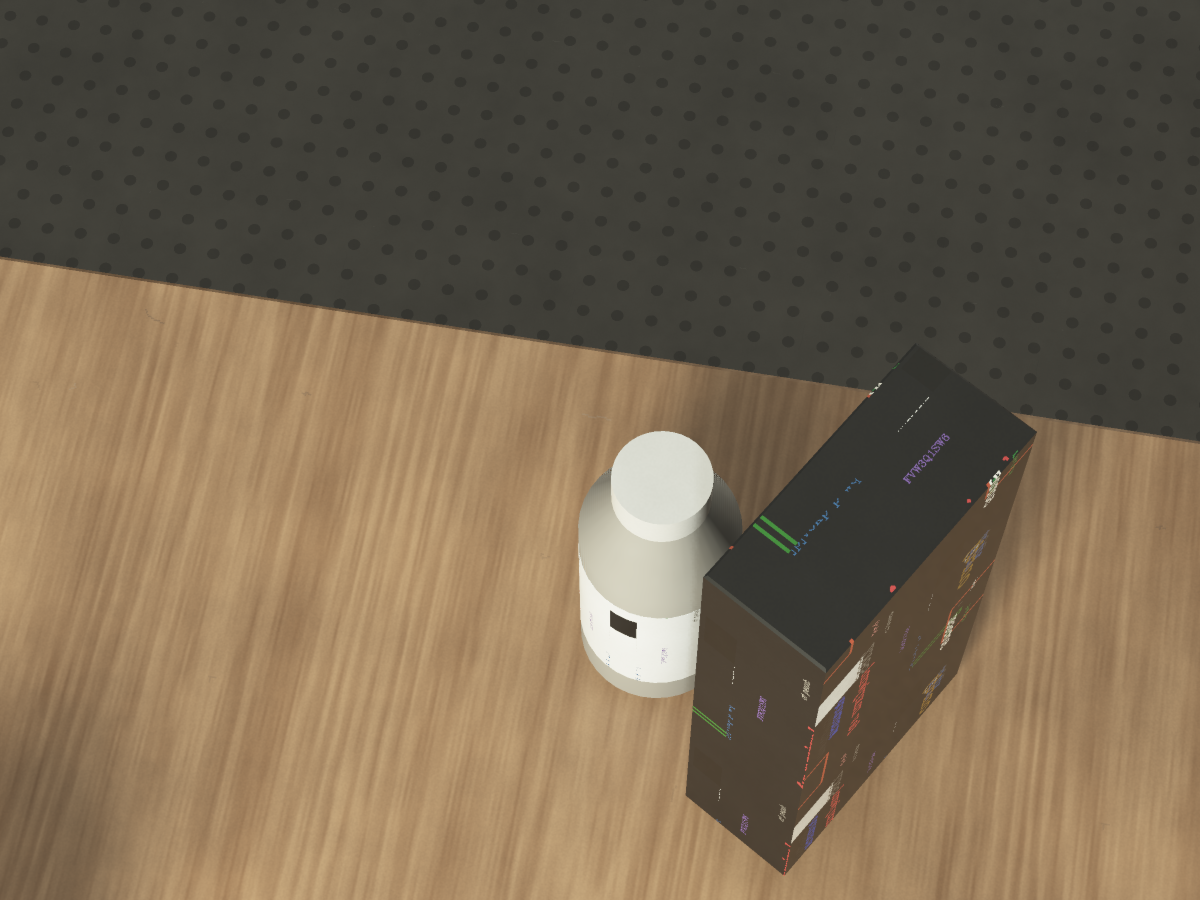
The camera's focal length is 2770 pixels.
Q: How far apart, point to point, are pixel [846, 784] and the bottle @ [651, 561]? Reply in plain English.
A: The direct distance between pixel [846, 784] and the bottle @ [651, 561] works out to 10.5 cm.
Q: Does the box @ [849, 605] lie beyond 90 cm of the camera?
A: No.
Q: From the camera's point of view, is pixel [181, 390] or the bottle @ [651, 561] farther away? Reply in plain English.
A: Checking the bottle @ [651, 561] against pixel [181, 390], the farther from the camera turns out to be pixel [181, 390].
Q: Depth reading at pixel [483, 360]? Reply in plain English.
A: From where the picture was taken, pixel [483, 360] is about 96.4 cm away.
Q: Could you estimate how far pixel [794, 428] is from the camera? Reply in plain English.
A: The distance between the lens and pixel [794, 428] is 95.2 cm.
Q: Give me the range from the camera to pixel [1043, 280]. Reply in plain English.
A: The scene depth at pixel [1043, 280] is 194.4 cm.
